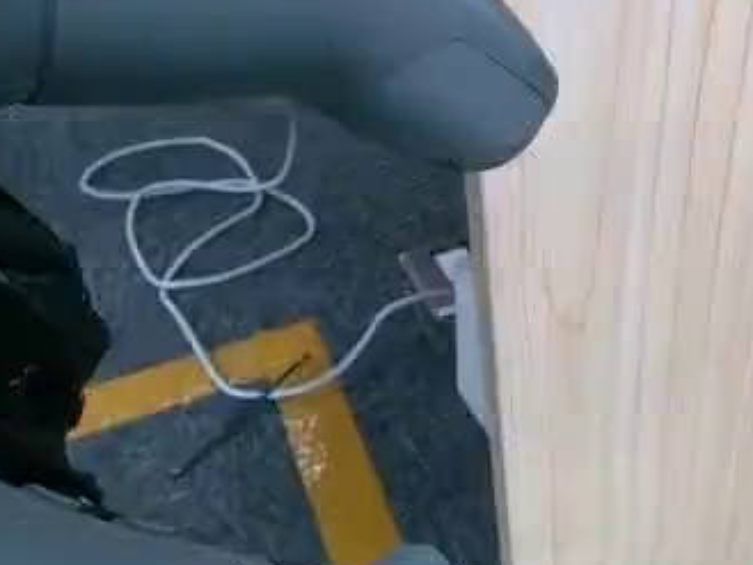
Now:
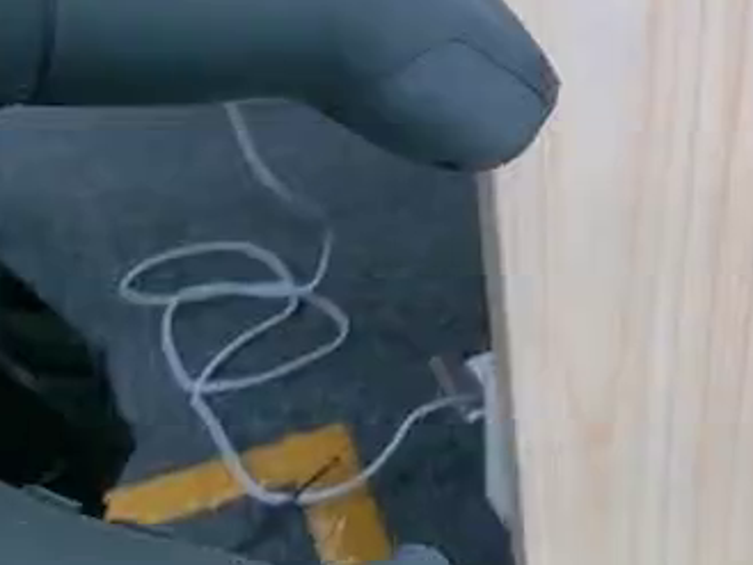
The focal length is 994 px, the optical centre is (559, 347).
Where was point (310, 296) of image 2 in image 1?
[275, 191]
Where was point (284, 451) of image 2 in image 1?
[255, 349]
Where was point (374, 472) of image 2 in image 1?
[345, 368]
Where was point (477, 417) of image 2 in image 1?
[447, 314]
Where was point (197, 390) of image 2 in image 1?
[164, 287]
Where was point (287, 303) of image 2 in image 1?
[252, 198]
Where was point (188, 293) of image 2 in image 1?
[152, 189]
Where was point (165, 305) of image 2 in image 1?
[128, 201]
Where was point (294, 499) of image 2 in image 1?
[266, 395]
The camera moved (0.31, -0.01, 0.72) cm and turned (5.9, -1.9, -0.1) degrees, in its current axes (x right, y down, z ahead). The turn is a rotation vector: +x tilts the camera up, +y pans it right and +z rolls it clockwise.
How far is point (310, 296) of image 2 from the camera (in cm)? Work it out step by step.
Same point in image 1: (275, 191)
Lens distortion: small
Corrected for the turn = (275, 191) rotated by (-5.9, 1.9, 0.1) degrees = (313, 295)
Shift in x = 313 - 310 = 3 px, too small to triangulate
Depth by eye ≈ 122.5 cm
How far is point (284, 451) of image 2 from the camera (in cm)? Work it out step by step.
Same point in image 1: (255, 349)
Lens distortion: small
Corrected for the turn = (255, 349) rotated by (-5.9, 1.9, 0.1) degrees = (289, 451)
Shift in x = 289 - 284 = 5 px, too small to triangulate
Depth by eye ≈ 102.5 cm
